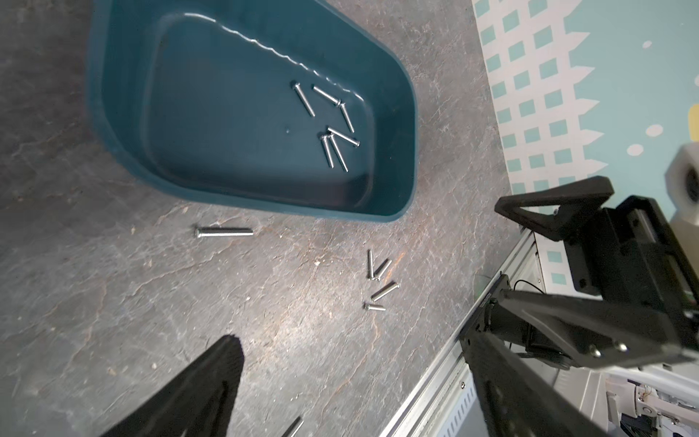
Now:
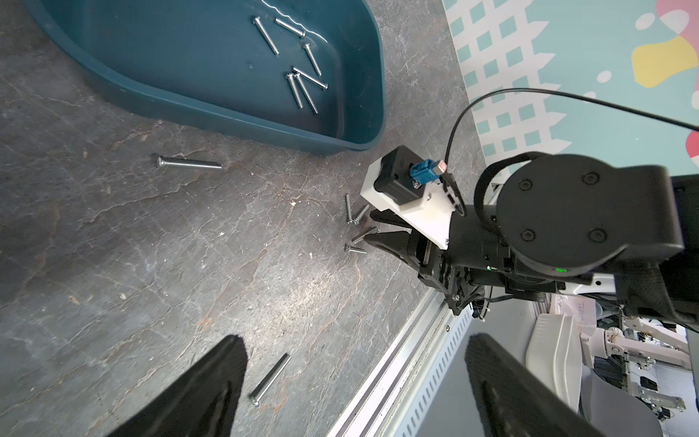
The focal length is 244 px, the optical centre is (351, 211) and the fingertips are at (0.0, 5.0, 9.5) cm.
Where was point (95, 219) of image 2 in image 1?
[136, 292]
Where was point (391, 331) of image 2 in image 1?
[404, 389]
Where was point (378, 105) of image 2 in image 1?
[409, 172]
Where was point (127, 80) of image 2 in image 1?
[178, 190]
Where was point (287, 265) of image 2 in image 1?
[307, 326]
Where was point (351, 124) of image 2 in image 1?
[380, 191]
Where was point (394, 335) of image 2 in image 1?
[406, 394]
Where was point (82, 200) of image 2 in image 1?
[126, 275]
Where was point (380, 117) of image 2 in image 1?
[411, 185]
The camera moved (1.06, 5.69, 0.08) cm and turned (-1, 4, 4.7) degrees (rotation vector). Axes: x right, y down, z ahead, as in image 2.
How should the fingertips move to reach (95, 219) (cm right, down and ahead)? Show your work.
Same point in image 1: (136, 292)
Lens distortion: small
With the camera's turn undone = (136, 292) rotated by (1, -4, -4.7) degrees = (113, 312)
Disparity in y = 312 - 219 = 93 px
Pixels from centre = 312 - 211 = 101 px
Depth = (focal length * move down - pixels from centre * move ahead) / disparity = (244 * 5.69 - 101 * 0.08) / 93 = (1388.36 - 8.08) / 93 = 1380.28 / 93 = 14.8 cm
Right of the camera = (x - centre x) * depth / focal length = (95 - 351) * 14.8 / 244 = -15.5 cm
Down from the camera = (y - centre y) * depth / focal length = (219 - 211) * 14.8 / 244 = 0.5 cm
From the fingertips = (right, down, depth) - fingertips = (-15.5, 0.5, 14.8) - (0.0, 5.0, 9.5) = (-15.5, -4.5, 5.3) cm
Between the fingers? no
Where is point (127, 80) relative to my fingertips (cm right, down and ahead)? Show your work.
Same point in image 1: (178, 190)
Lens distortion: small
With the camera's turn undone = (178, 190) rotated by (1, -4, -4.7) degrees = (149, 200)
Disparity in y = 200 - 80 = 120 px
Pixels from centre = 200 - 211 = -11 px
Depth = (focal length * move down - pixels from centre * move ahead) / disparity = (244 * 5.69 - (-11) * 0.08) / 120 = (1388.36 - (-0.88)) / 120 = 1389.24 / 120 = 11.6 cm
Right of the camera: about -10.7 cm
Down from the camera: about -5.9 cm
From the fingertips = (right, down, depth) - fingertips = (-10.7, -5.9, 11.6) - (0.0, 5.0, 9.5) = (-10.7, -10.9, 2.1) cm
Between the fingers? no
